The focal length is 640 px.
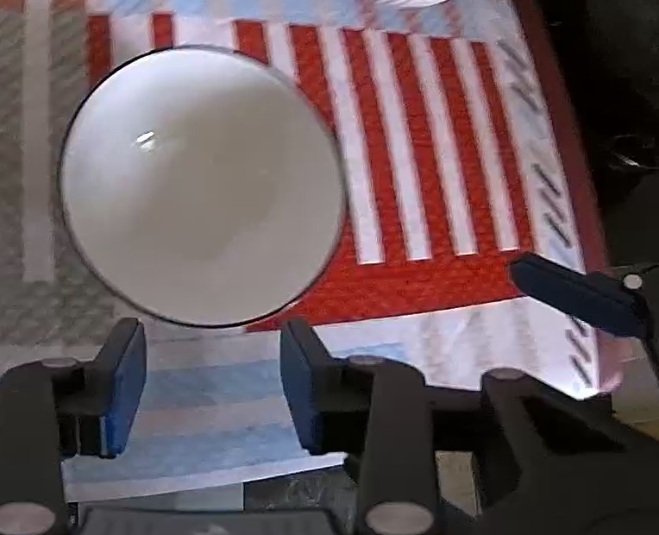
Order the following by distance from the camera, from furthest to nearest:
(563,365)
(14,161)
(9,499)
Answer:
(563,365)
(14,161)
(9,499)

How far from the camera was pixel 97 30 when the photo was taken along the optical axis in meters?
0.311

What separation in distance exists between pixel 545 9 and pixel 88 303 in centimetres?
41.3

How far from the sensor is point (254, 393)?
31.4 cm

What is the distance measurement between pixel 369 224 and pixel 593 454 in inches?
10.84

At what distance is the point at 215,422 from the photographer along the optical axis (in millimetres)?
301

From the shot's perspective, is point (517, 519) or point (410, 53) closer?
point (517, 519)

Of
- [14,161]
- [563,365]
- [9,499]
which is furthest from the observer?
[563,365]

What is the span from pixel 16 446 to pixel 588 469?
7.1cm

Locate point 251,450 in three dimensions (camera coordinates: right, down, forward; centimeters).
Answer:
(-3.5, 8.8, 30.3)

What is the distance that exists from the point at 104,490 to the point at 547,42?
16.08 inches

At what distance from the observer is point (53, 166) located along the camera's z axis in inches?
11.27

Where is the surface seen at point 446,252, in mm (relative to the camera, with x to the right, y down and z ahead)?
(66, -8, 363)

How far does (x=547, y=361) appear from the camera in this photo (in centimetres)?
37.3

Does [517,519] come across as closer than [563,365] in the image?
Yes

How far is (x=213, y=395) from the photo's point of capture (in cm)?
30.5

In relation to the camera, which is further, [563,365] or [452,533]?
[563,365]

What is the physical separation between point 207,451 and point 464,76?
275mm

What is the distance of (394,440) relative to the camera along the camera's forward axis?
0.082m

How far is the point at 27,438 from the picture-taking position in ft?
0.242

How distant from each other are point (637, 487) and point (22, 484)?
0.072 meters

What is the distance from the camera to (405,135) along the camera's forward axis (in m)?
0.370

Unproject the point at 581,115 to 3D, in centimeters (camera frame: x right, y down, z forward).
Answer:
(19.9, -11.0, 46.5)
